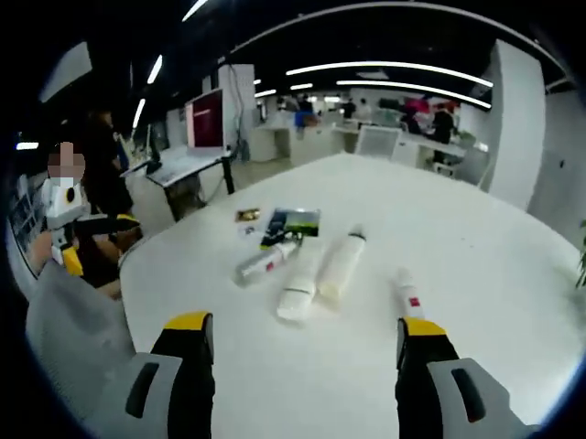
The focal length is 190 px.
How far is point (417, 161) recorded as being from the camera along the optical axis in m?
1.972

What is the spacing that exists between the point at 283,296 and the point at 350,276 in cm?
10.4

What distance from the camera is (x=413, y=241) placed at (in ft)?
1.228

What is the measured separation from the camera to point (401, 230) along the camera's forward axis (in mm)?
412

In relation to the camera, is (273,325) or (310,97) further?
(310,97)

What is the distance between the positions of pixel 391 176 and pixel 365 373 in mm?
739

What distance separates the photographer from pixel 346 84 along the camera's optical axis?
11.942 feet

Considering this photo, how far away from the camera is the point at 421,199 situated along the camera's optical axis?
0.546m

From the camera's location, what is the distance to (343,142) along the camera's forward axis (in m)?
2.622

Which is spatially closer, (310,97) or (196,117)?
(196,117)

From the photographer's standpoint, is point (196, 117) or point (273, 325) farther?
point (196, 117)

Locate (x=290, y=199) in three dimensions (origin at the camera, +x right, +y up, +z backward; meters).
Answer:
(-0.042, 0.083, -0.557)

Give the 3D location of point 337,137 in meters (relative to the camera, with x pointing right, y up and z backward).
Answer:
(0.459, 1.297, -2.530)

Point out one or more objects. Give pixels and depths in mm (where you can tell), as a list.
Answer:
- white table [476,274]
- dark packet [291,224]: 439 mm

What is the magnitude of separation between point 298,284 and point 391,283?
0.154 metres

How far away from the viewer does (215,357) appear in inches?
7.62

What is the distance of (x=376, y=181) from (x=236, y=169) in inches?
133.75

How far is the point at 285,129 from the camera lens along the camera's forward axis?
3.233m
